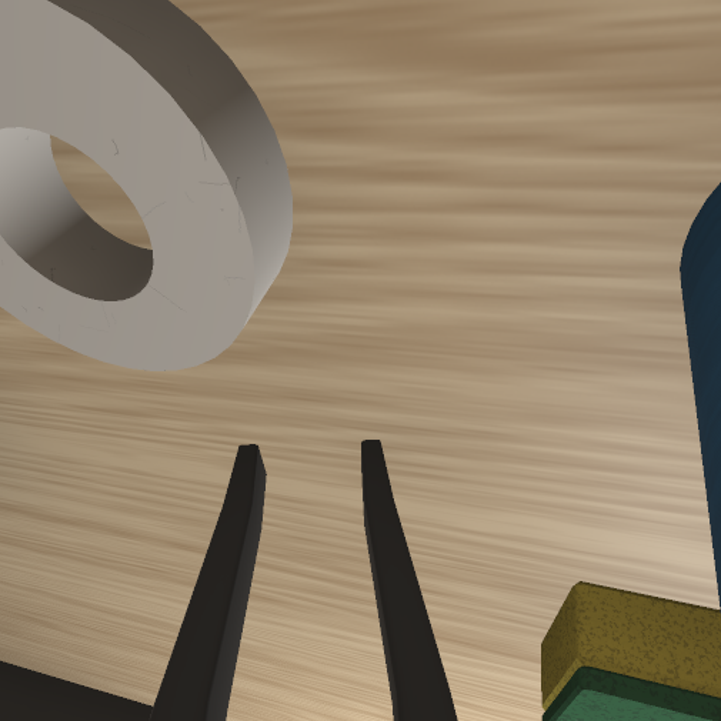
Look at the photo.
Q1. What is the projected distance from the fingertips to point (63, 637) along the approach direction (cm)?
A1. 4.6 cm

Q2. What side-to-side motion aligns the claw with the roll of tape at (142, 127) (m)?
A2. 0.018 m to the left

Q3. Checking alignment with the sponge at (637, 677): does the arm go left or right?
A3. right

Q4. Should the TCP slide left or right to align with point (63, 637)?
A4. left

